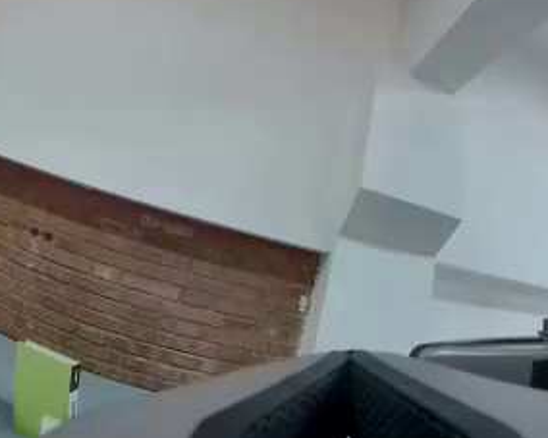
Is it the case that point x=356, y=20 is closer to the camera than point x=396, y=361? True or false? False
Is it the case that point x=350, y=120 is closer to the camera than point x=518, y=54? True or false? True
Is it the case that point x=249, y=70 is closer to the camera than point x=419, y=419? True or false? False
